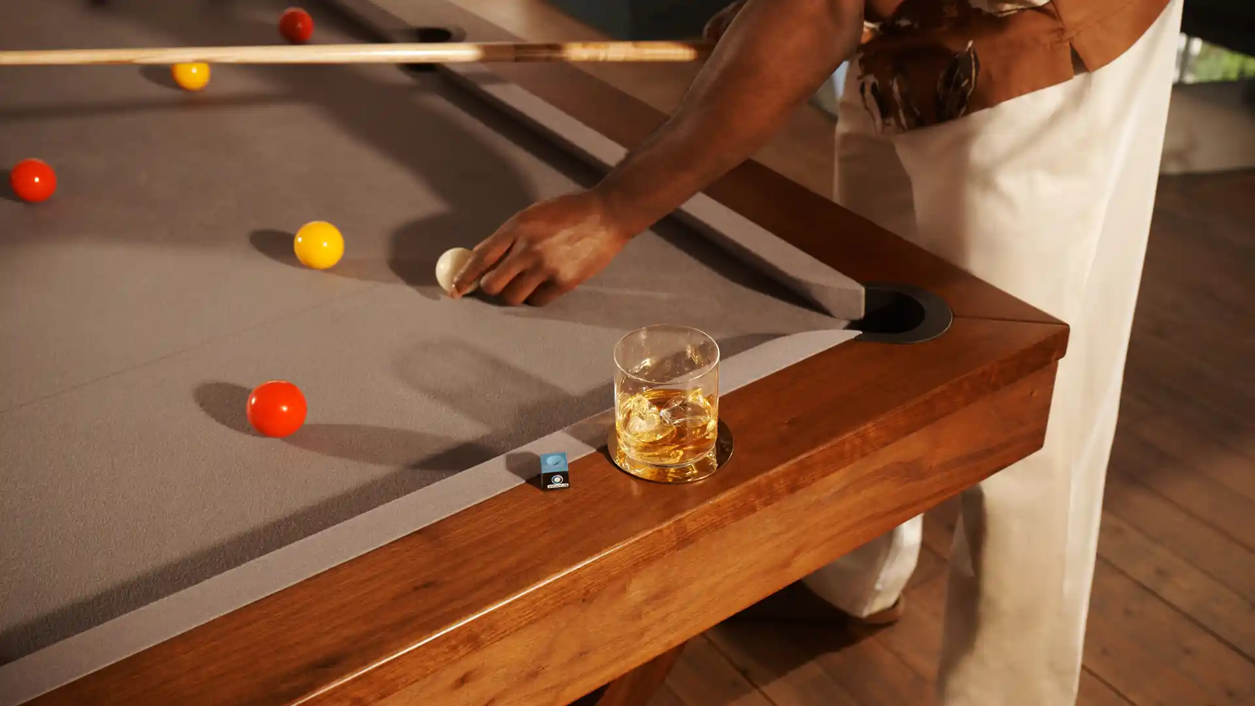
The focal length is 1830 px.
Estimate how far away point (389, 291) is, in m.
1.754
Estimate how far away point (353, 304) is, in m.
1.727
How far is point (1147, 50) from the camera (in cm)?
194.5
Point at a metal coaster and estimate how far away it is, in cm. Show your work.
Position in the image: (675, 471)
Endpoints: (615, 464), (731, 457)
Apparent size = √((731 − 615)² + (464 − 457)²) = 116 px
True size ≈ 9.3 cm
Depth = focal length × true size / apparent size = 1830 × 9.3 / 116 = 146.7 cm
